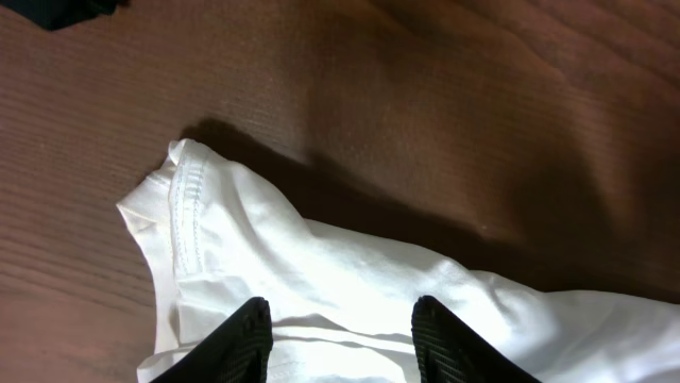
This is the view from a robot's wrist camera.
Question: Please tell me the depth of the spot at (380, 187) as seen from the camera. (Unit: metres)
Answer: 0.181 metres

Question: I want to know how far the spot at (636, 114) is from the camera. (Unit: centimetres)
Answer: 18.0 centimetres

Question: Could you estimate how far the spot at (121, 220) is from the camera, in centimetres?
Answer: 17.6 centimetres

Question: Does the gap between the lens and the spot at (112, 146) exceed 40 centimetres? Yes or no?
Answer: no

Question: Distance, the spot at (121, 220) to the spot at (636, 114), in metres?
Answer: 0.275 metres

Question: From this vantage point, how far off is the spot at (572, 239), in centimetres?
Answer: 19.5 centimetres

